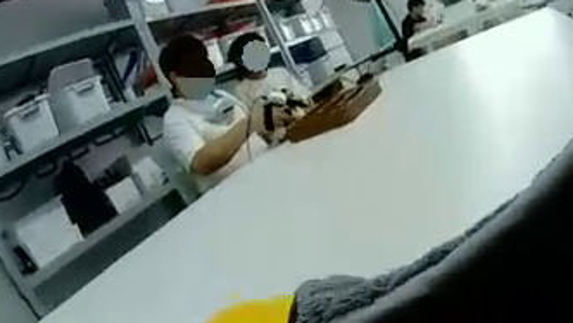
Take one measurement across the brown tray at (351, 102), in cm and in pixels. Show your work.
Actual size ~ 36.9 cm
Edges: (288, 140), (378, 88)
Size in pixels = sqrt((378 - 288)**2 + (140 - 88)**2) = 104 px
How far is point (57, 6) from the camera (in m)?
2.518
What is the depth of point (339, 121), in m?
1.135
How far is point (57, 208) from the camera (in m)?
1.865
